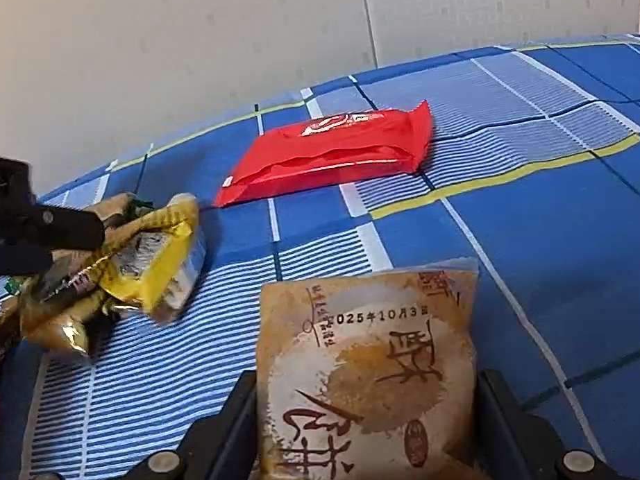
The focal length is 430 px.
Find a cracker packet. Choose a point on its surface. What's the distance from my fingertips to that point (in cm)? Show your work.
Where the fingertips would meet: pixel (371, 383), depth ≈ 12.9 cm
Cracker packet: pixel (366, 365), depth ≈ 11.0 cm
Forward = object depth − fingertip depth = 11.0 − 12.9 = -1.9 cm
Right of the fingertips ≈ -0.2 cm
Down from the fingertips ≈ -1.1 cm
Distance = √(forward² + right² + down²) = √((-1.9)² + (-0.2)² + (-1.1)²) = 2.2 cm
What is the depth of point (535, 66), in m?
0.284
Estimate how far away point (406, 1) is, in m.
0.334
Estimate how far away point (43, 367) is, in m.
0.162
